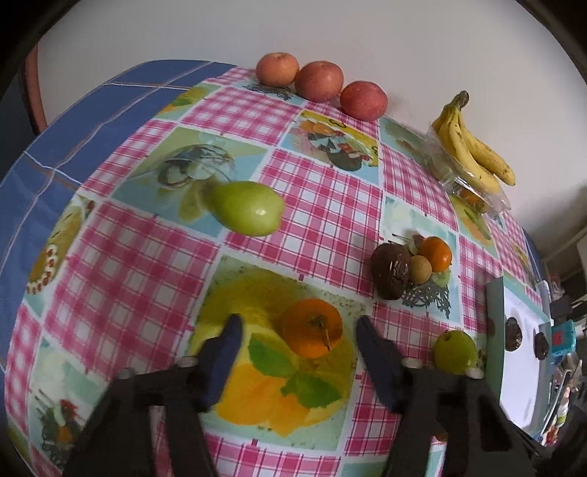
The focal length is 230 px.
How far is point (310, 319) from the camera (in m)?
0.115
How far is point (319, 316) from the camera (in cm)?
11.6
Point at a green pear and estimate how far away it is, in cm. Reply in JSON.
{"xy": [247, 207], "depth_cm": 13.5}
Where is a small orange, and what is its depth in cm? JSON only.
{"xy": [310, 323], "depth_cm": 11.4}
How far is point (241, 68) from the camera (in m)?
0.306
